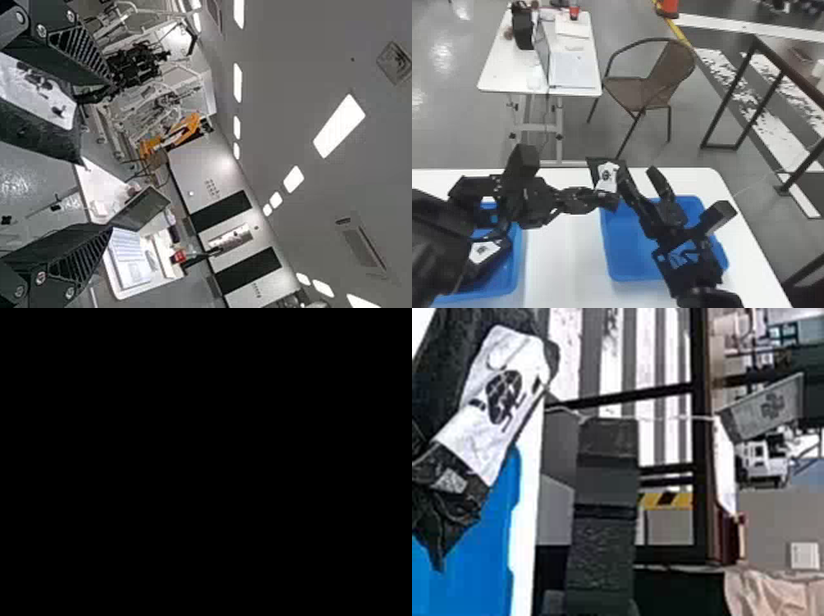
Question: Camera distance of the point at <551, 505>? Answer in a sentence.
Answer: In this image, the depth of the point at <551, 505> is roughly 8 feet.

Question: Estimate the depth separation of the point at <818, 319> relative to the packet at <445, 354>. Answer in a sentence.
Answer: The range offset of the point at <818, 319> beyond the packet at <445, 354> is 27 feet.

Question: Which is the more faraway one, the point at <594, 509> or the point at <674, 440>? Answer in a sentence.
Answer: Given the point at <594, 509> and the point at <674, 440>, the farther one from the lens is the point at <674, 440>.

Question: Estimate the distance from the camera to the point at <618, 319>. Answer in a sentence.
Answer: The point at <618, 319> is at a depth of 12 feet.

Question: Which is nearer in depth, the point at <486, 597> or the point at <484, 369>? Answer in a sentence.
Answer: Weighing the point at <486, 597> against the point at <484, 369> for camera distance, the nearer is the point at <484, 369>.

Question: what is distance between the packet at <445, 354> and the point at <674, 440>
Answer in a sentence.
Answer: The distance from the packet at <445, 354> to the point at <674, 440> is 16 feet.

